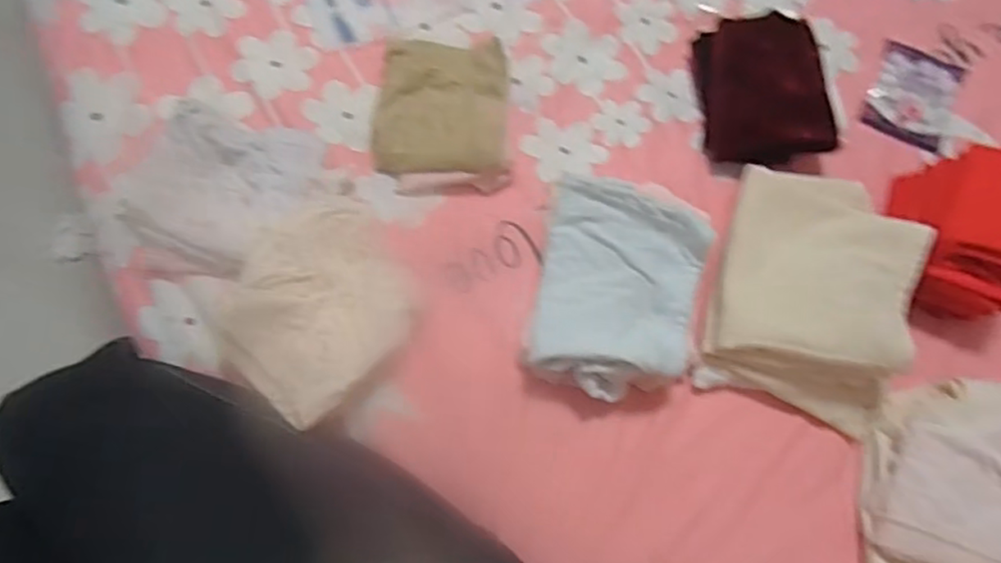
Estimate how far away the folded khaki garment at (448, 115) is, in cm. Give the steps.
Endpoints: (437, 42), (437, 192)
Physical span ≈ 13.6 cm
Span in the image = 192 - 42 = 150 px
Focal length ≈ 640 px
Depth = focal length · physical span / span in the image = 640 · 13.6 / 150 = 58.0 cm
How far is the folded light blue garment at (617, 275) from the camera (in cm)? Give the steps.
Endpoints: (639, 186), (596, 399)
Physical span ≈ 18.1 cm
Span in the image = √((639 - 596)² + (399 - 186)²) = 217 px
Depth = focal length · physical span / span in the image = 640 · 18.1 / 217 = 53.4 cm
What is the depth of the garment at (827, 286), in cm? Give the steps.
Endpoints: (851, 181), (795, 408)
Physical span ≈ 19.2 cm
Span in the image = √((851 - 795)² + (408 - 181)²) = 234 px
Depth = focal length · physical span / span in the image = 640 · 19.2 / 234 = 52.5 cm
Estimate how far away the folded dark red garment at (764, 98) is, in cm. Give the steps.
Endpoints: (771, 10), (770, 168)
Physical span ≈ 14.5 cm
Span in the image = √((771 - 770)² + (168 - 10)²) = 158 px
Depth = focal length · physical span / span in the image = 640 · 14.5 / 158 = 58.7 cm
